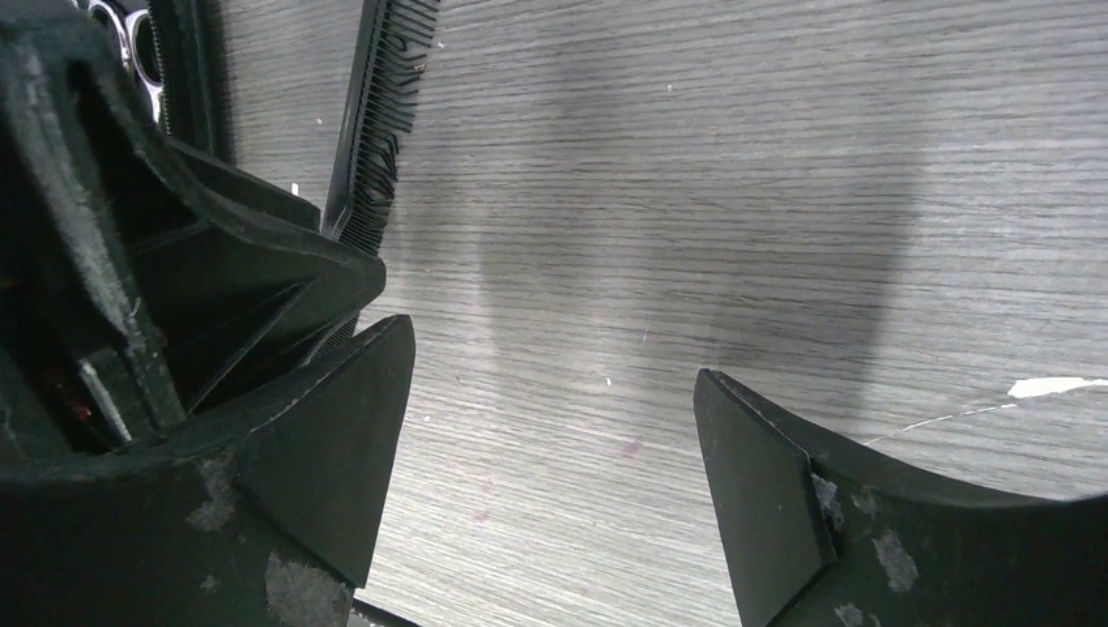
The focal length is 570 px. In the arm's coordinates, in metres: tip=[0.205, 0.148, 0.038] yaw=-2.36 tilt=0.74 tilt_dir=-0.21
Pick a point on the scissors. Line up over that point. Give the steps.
Scissors: pixel (128, 25)
Spot straight below the gripper: (587, 348)
Offset right in the image ≈ -0.173 m
Offset up in the image ≈ 0.103 m
Image right, in the arm's axes = (cos(yaw), sin(yaw)) = (cos(-2.36), sin(-2.36)) = (-0.710, -0.704)
Image up, in the arm's axes = (-sin(yaw), cos(yaw)) = (0.704, -0.710)
Move = offset right × image right + offset up × image up = -0.173 × (-0.710, -0.704) + 0.103 × (0.704, -0.710) = (0.195, 0.049) m
Target = tip + move = (0.205, 0.148) + (0.195, 0.049) = (0.400, 0.197) m
Distance to move = √(0.195² + 0.049²) = 0.201 m
Lined up to begin with (within 0.02 m)? 0.201 ≥ 0.02, so no
